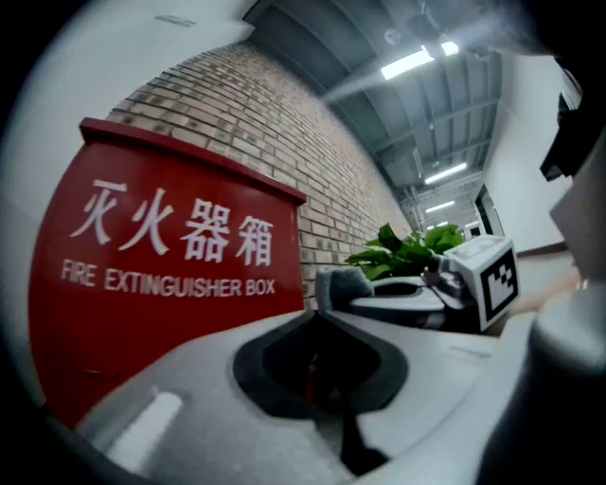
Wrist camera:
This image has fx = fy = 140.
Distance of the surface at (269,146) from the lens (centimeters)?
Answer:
51.3 cm.
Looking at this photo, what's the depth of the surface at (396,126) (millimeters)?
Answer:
1780 mm.
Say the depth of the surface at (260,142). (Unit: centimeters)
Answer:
48.4 cm.
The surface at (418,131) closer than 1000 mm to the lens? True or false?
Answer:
False.
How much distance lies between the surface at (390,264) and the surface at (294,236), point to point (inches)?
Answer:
11.7 in.
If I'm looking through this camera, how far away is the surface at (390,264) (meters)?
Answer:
0.364 m.
